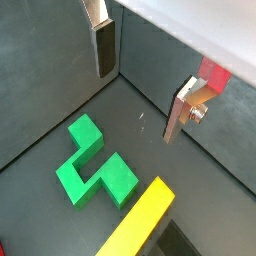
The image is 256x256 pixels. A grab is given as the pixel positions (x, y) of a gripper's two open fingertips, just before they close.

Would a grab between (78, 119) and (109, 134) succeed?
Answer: No

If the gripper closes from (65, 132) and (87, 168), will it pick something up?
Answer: Yes

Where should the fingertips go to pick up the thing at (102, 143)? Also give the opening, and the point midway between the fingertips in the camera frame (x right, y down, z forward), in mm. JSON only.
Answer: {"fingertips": [[62, 199], [85, 176]], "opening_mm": 50, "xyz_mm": [-93, 81, 289]}

